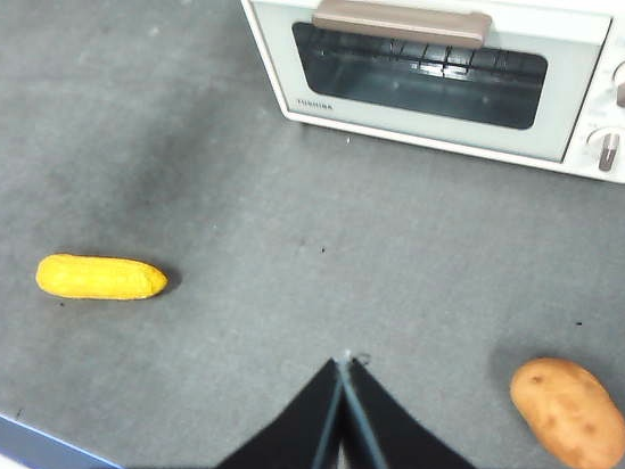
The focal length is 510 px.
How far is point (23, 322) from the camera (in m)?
0.54
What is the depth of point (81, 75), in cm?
68.6
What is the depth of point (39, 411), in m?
0.49
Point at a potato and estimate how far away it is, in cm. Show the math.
Pixel: (568, 412)
Edges: (536, 438), (606, 389)
Size in the image = √((606 − 536)² + (438 − 389)²) = 85 px
Physical size ≈ 6.3 cm
Distance = focal length × physical size ÷ size in the image = 510 × 6.3 ÷ 85 = 37.8 cm
